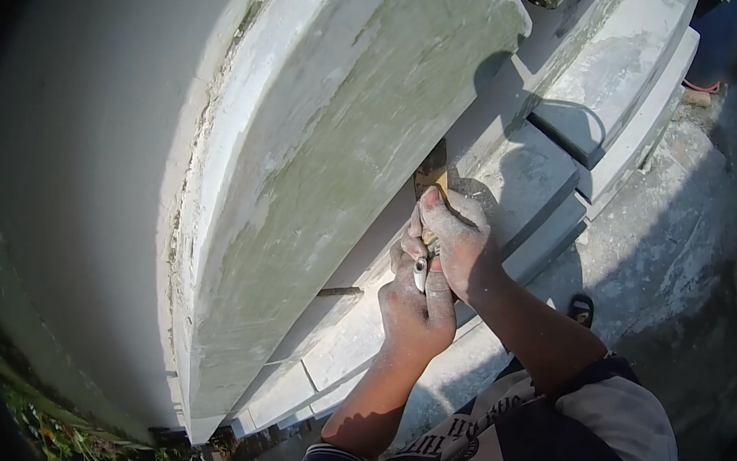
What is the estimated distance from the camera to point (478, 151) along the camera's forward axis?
27.2 centimetres

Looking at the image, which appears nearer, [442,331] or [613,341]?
[442,331]

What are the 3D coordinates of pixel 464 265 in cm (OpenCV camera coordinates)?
(7.5, 2.8, 21.0)

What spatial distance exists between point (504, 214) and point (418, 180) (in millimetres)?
119

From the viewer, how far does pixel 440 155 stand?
23.3 cm

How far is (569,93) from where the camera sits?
0.221 meters

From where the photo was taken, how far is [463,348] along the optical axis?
4.321 ft

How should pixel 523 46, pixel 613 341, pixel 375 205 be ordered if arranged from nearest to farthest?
pixel 375 205
pixel 523 46
pixel 613 341

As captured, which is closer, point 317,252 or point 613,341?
point 317,252

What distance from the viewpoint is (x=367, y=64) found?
7.2 cm

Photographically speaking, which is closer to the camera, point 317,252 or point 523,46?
point 317,252

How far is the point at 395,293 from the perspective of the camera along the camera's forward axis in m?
0.243

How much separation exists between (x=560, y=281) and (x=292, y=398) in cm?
115.0

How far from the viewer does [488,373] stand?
1218mm

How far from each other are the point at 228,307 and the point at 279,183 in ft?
0.273

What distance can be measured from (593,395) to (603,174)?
1.363 feet

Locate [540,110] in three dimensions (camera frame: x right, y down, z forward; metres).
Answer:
(0.192, -0.137, 0.248)

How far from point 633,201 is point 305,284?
1335 mm

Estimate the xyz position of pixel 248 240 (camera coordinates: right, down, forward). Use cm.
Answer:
(-4.9, 0.4, 10.5)

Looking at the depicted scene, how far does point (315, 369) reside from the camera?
1.664ft

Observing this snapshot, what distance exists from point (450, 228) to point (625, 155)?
46.4cm

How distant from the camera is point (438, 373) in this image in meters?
1.414

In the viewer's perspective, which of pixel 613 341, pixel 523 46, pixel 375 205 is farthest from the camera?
pixel 613 341
